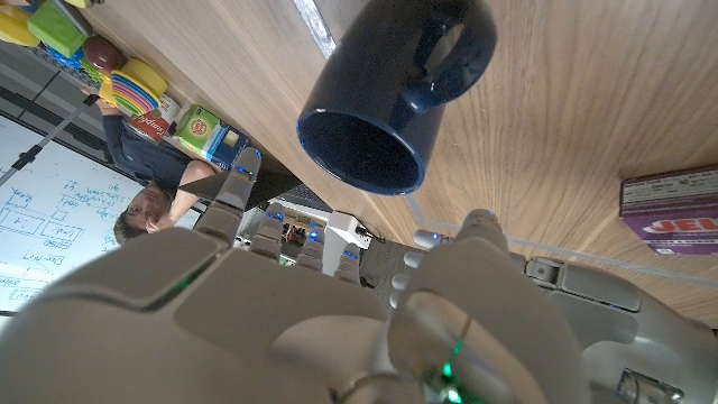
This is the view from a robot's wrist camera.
- 3D dist the cup located at column 393, row 102 to pixel column 209, row 65: 305 mm
- pixel column 282, row 171 depth beyond pixel column 544, row 193: 400 mm
- line length pixel column 75, row 139 to pixel column 515, row 222: 1874 mm
- the cup located at column 393, row 102 distance to camera: 119 mm
- pixel column 440, row 149/pixel column 515, row 222 farther from lens: pixel column 515, row 222
- camera range to pixel column 75, row 139: 1239 mm
